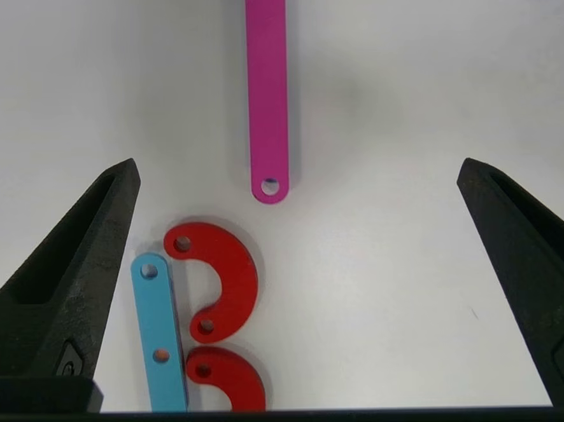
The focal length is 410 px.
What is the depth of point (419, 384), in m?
0.247
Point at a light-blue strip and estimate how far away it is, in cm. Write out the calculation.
Location: (151, 287)
Edge pixels: (141, 336), (176, 330)
Size in pixels = sqrt((176 - 141)**2 + (336 - 330)**2) = 36 px
Real size ~ 2.0 cm
Distance = focal length * real size / size in pixels = 410 * 2.0 / 36 = 22.8 cm
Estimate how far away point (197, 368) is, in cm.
23.9
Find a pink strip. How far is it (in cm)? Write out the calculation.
Location: (265, 152)
Edge pixels: (248, 84), (286, 83)
Size in pixels = sqrt((286 - 248)**2 + (84 - 83)**2) = 38 px
Real size ~ 1.9 cm
Distance = focal length * real size / size in pixels = 410 * 1.9 / 38 = 20.5 cm
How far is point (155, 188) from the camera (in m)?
0.228
